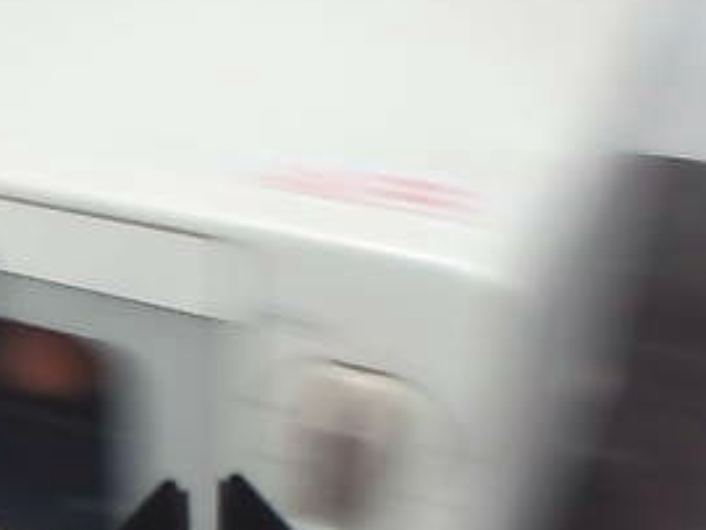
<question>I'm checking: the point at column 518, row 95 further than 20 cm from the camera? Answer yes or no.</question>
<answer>yes</answer>
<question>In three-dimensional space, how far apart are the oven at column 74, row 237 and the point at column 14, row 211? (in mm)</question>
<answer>18 mm or so.</answer>
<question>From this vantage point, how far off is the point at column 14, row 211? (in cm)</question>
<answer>29.3 cm from the camera.</answer>
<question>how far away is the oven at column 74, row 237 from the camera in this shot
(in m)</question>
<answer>That's 0.290 m.</answer>
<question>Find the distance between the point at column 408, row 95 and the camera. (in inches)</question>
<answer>The depth is 13.1 in.</answer>
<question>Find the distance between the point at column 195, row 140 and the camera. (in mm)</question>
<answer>I'd say 307 mm.</answer>
